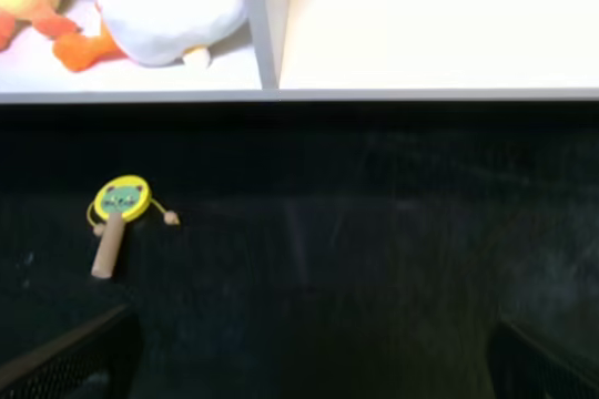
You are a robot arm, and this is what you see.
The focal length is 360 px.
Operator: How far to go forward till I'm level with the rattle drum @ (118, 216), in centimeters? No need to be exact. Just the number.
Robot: 21
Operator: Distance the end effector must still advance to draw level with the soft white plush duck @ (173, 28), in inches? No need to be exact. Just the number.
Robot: 9
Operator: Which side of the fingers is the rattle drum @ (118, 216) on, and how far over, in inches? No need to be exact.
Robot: left 7
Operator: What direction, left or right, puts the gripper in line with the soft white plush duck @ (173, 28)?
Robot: left
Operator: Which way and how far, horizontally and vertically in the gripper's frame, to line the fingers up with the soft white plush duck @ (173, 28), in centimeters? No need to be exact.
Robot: left 11 and up 6
